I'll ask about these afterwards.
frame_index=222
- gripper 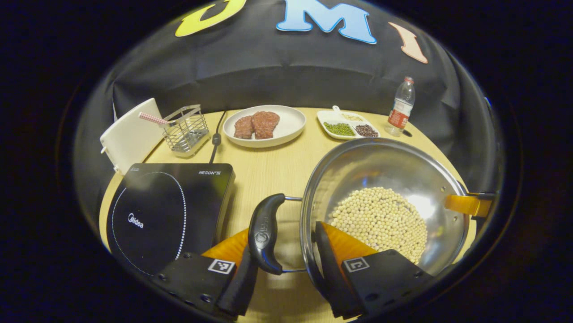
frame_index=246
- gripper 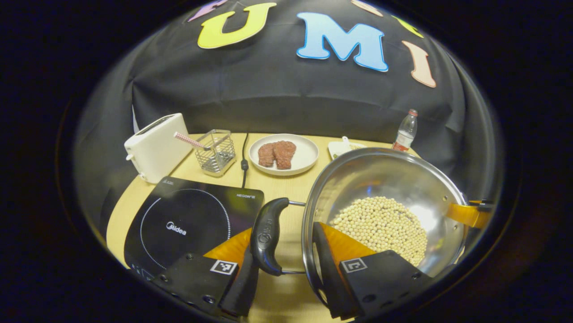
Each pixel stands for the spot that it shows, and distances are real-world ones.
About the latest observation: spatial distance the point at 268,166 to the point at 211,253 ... 35.2 cm
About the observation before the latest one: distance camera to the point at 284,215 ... 20.0 cm
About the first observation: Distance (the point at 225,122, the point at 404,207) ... 46.9 cm
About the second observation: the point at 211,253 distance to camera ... 7.0 cm
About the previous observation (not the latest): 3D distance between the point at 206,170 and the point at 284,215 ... 13.8 cm
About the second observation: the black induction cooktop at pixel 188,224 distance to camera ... 19.1 cm
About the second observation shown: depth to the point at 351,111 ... 49.6 cm
